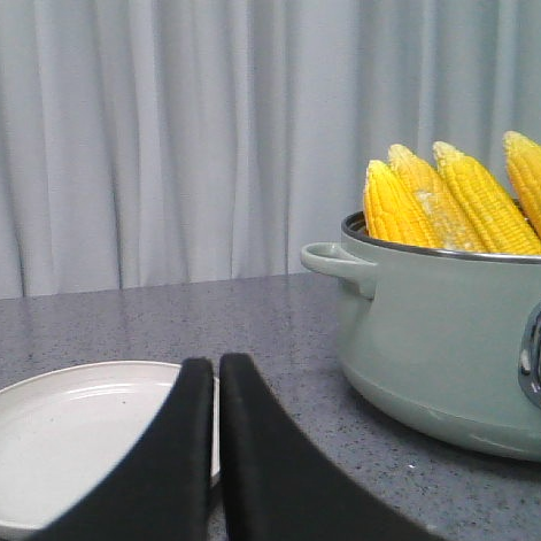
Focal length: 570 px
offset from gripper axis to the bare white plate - Left: 11.8 cm / down: 18.9 cm.
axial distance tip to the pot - 18.2 cm.
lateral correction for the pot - Right.
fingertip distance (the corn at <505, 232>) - 40.3 cm.
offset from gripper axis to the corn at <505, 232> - Right: 23.3 cm / down: 8.0 cm.
